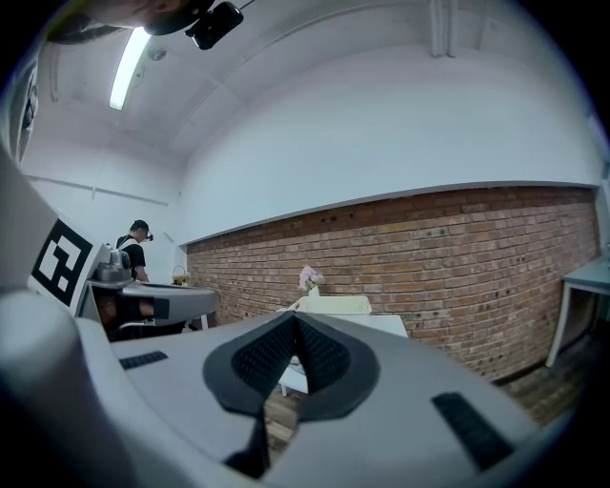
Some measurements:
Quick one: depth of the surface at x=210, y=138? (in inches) roughly 67.0 inches
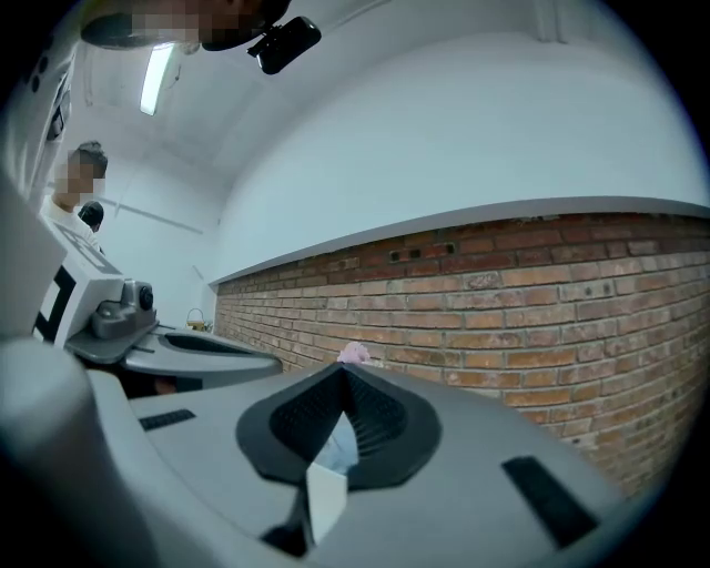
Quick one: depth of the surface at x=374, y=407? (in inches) roughly 2.9 inches
